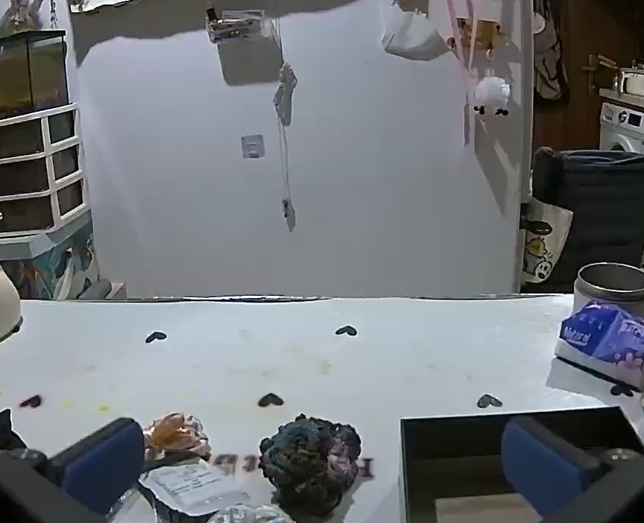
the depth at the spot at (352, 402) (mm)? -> 582 millimetres
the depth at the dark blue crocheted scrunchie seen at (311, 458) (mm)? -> 427 millimetres
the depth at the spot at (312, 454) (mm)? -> 431 millimetres
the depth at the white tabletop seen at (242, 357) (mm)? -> 677 millimetres
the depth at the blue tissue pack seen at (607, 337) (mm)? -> 571 millimetres
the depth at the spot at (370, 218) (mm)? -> 1398 millimetres
